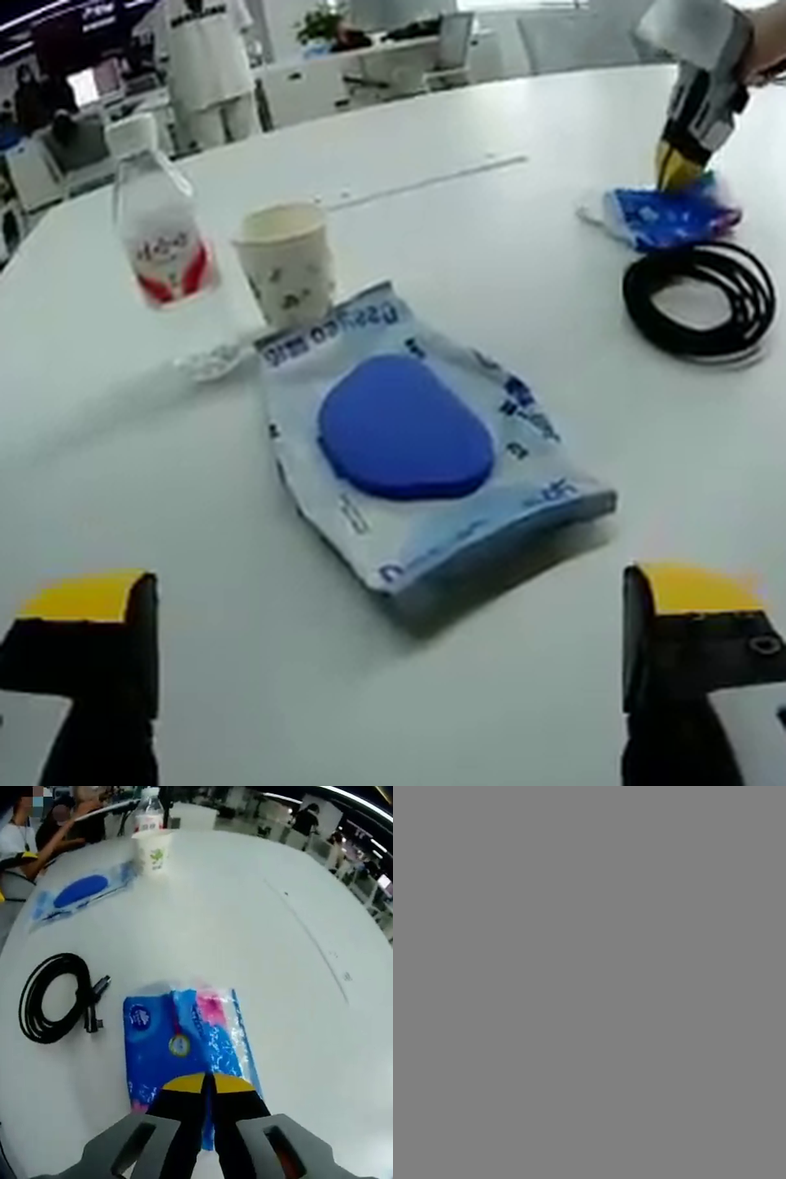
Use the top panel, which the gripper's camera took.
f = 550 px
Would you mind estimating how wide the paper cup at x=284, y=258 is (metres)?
About 0.058 metres
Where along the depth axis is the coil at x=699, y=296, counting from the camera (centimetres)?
About 33.3 centimetres
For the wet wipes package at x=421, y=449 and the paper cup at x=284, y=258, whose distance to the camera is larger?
The paper cup
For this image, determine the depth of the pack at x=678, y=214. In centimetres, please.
About 40.8 centimetres
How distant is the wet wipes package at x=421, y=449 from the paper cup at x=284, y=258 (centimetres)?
About 14.8 centimetres
